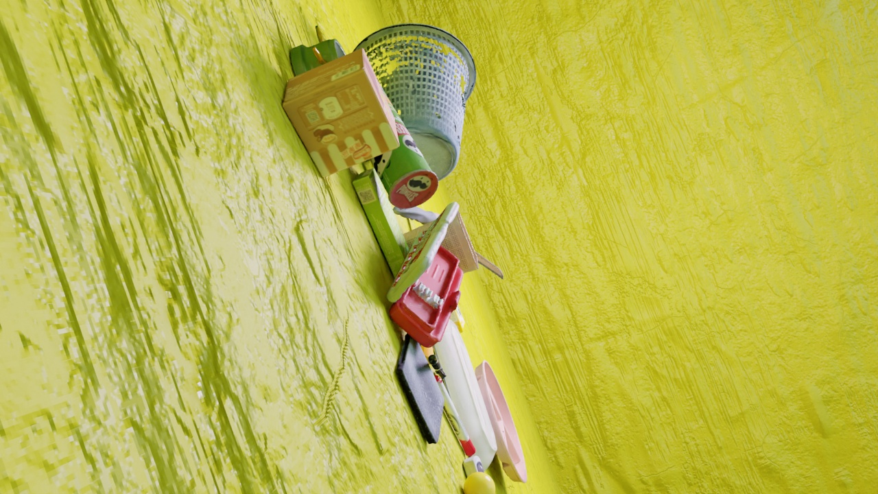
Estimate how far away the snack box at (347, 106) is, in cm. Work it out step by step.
Edge pixels: (318, 65), (361, 163)
Physical size ≈ 11.6 cm
Size in the image = √((361 - 318)² + (163 - 65)²) = 107 px
Focal length ≈ 630 px
Distance from the camera = focal length · physical size / size in the image = 630 · 11.6 / 107 = 68.3 cm
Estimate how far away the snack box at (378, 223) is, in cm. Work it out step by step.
Edge pixels: (360, 173), (401, 266)
Physical size ≈ 14.4 cm
Size in the image = √((401 - 360)² + (266 - 173)²) = 102 px
Distance from the camera = focal length · physical size / size in the image = 630 · 14.4 / 102 = 88.9 cm
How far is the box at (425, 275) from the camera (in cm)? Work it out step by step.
Edge pixels: (458, 206), (399, 327)
Physical size ≈ 17.6 cm
Size in the image = √((458 - 399)² + (327 - 206)²) = 135 px
Distance from the camera = focal length · physical size / size in the image = 630 · 17.6 / 135 = 82.1 cm
